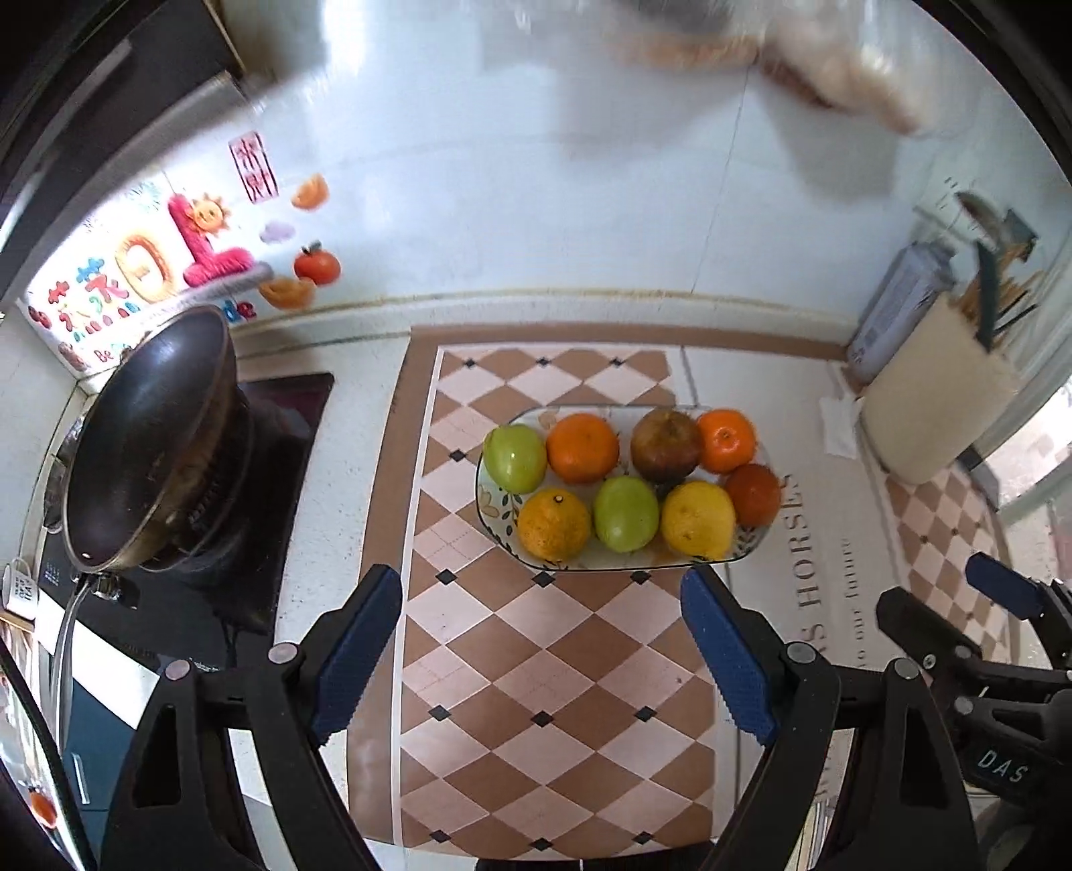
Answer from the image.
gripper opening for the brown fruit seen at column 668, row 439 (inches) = 2.5
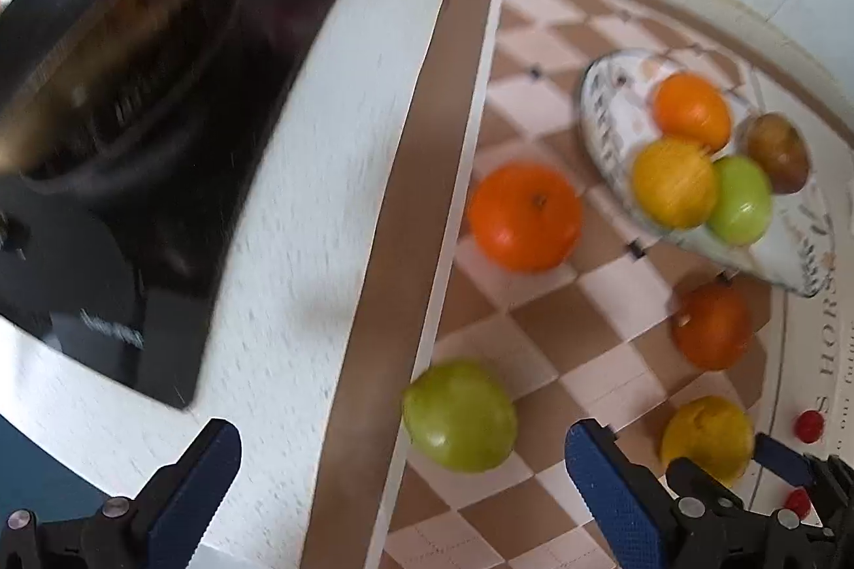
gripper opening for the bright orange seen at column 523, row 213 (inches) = 2.3
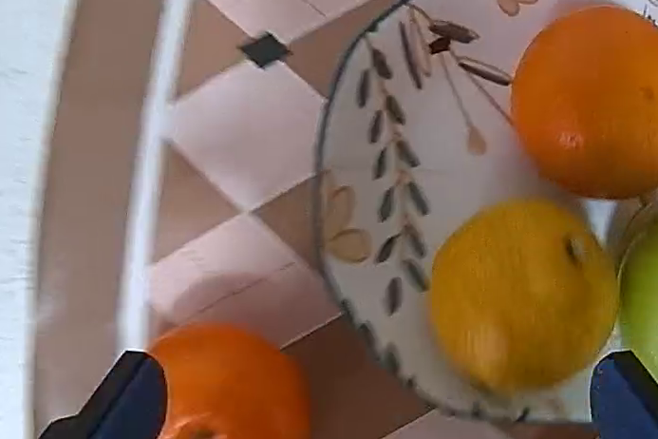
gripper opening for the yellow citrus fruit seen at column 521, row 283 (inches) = 2.1
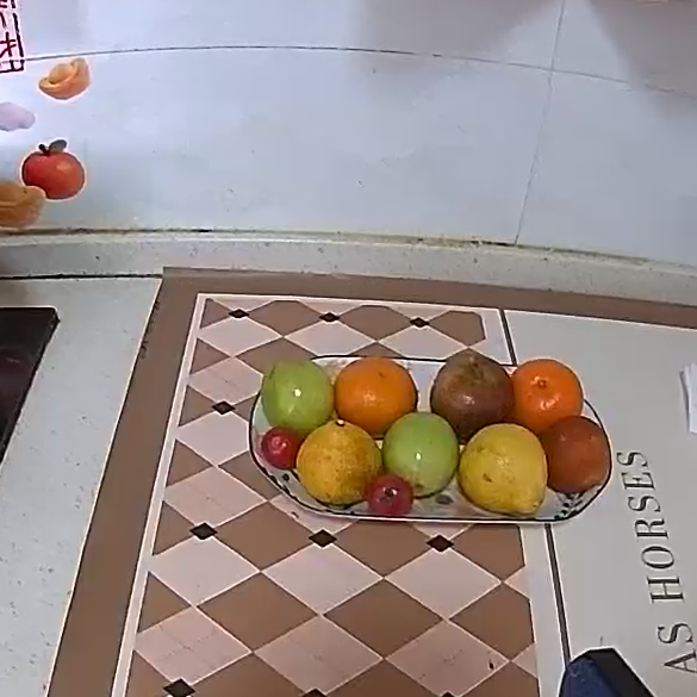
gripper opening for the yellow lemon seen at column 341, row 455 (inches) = 2.1
